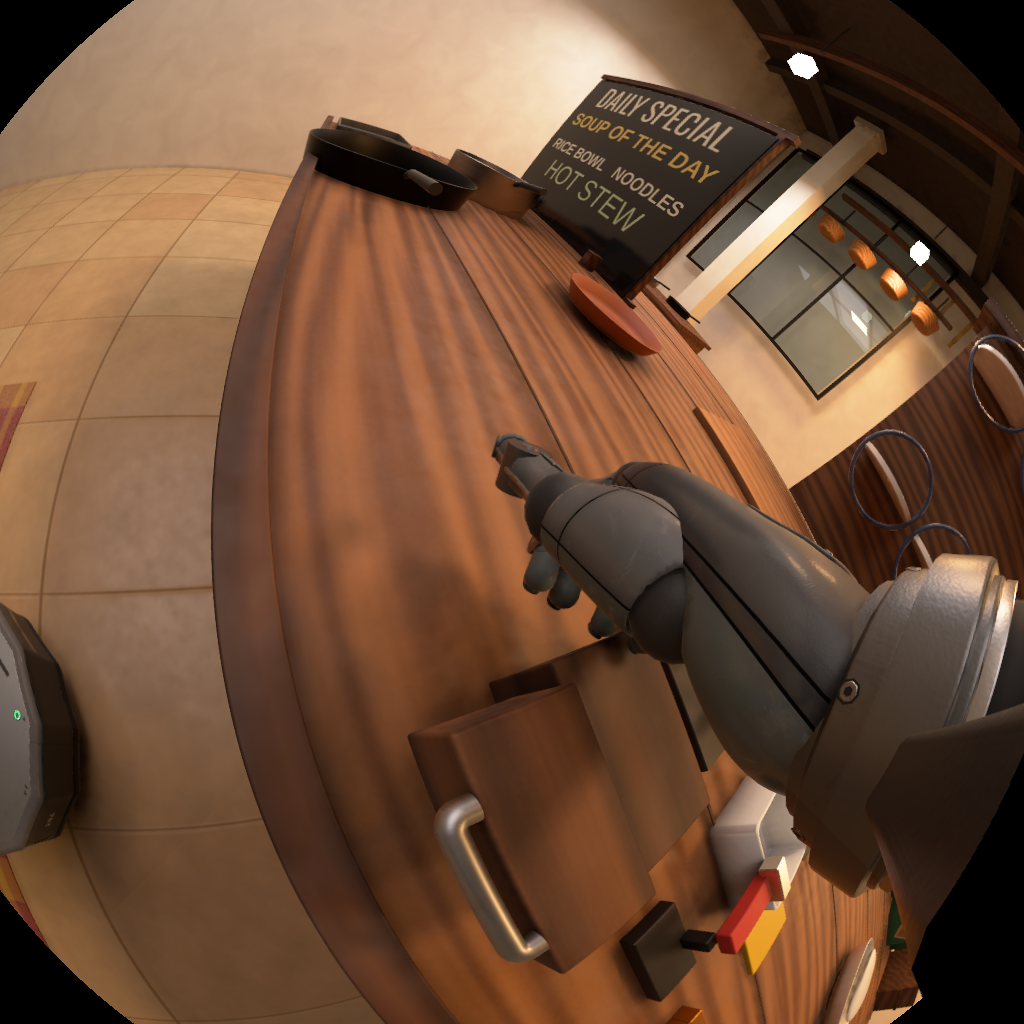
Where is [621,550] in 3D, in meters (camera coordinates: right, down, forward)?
(0.027, 0.009, 0.091)

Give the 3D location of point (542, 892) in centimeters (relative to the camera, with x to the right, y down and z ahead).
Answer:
(1.0, 12.4, 8.1)

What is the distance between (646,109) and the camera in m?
0.801

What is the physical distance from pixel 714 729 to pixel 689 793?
166 mm

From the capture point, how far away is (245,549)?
0.461 ft

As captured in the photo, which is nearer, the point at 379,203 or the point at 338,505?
the point at 338,505

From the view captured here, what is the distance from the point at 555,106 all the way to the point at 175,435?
14.449 feet

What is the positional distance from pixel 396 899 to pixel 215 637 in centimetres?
93.0

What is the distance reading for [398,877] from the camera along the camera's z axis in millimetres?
118

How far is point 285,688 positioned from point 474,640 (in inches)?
4.54

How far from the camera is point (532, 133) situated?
2585 millimetres

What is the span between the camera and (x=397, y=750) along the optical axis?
0.519 ft

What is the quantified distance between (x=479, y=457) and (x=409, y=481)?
0.069 metres

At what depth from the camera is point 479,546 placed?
25.4 centimetres

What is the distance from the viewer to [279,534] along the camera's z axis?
0.181 m

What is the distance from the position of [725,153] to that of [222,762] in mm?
2120

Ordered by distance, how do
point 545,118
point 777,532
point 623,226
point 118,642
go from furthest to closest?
point 545,118
point 623,226
point 118,642
point 777,532

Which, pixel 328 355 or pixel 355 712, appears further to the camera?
pixel 328 355

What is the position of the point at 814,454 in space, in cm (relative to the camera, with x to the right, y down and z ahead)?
(357.2, -67.9, 351.4)

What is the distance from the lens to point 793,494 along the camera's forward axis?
1.085m

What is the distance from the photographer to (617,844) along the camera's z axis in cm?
10.3

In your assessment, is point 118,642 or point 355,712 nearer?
point 355,712

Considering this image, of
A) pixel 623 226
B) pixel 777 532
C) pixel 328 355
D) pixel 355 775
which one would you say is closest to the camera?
pixel 777 532
